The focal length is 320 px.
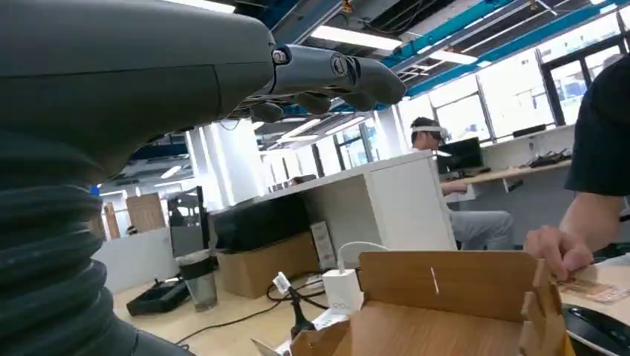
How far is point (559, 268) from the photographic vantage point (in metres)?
0.469

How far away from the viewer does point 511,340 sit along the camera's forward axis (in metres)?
0.256

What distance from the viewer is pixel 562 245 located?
49.7 cm

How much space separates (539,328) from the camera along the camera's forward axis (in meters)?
0.218

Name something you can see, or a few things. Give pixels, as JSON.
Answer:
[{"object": "white charger", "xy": [345, 285]}, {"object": "open cardboard box", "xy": [446, 296]}]
